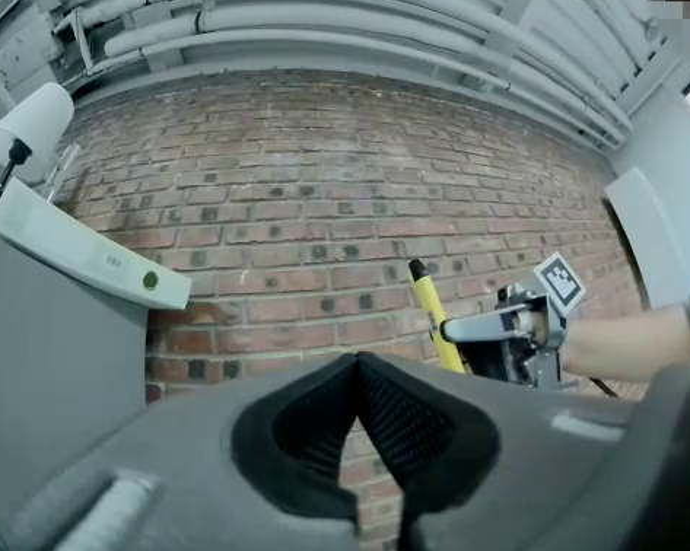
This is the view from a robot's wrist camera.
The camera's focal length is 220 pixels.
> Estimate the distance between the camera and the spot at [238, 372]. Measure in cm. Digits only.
40.8
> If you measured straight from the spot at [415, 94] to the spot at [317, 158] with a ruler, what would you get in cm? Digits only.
67.6
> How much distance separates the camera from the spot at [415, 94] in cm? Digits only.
79.2
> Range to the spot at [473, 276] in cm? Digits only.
53.9
